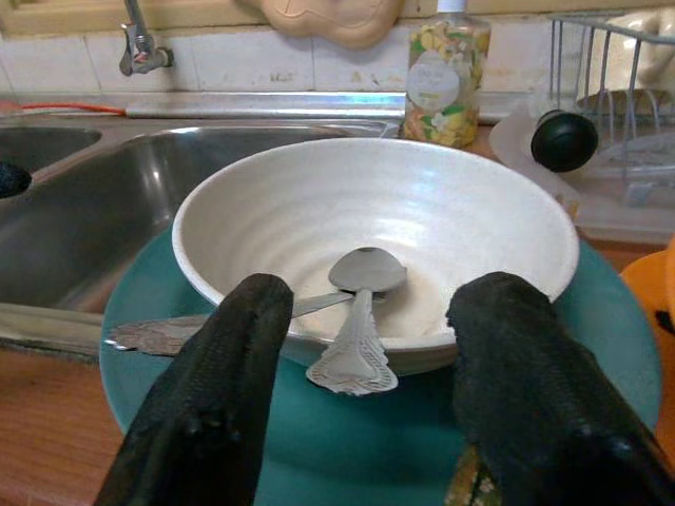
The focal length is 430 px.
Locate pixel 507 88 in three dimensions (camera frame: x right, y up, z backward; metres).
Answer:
(0.210, 0.199, -0.520)

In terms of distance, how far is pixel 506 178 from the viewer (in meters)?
0.21

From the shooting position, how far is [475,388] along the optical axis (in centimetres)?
8.1

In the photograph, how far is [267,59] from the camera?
0.59 meters

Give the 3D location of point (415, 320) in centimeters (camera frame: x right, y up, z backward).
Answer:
(3.7, -3.4, -20.0)

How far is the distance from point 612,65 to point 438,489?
1.398 feet

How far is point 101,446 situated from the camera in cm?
17.0

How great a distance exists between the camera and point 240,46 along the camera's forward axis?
0.59m

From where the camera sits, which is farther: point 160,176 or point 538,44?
point 160,176

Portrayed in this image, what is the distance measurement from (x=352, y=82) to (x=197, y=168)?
24.1 centimetres

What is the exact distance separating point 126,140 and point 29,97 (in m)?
0.30

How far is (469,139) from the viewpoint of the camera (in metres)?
0.45

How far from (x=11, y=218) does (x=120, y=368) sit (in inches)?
14.32

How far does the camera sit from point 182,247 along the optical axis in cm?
15.5

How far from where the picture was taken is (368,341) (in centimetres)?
11.8

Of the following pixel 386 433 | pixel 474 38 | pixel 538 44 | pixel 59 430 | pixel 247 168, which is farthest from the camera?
pixel 538 44

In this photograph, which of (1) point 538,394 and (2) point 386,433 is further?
(2) point 386,433
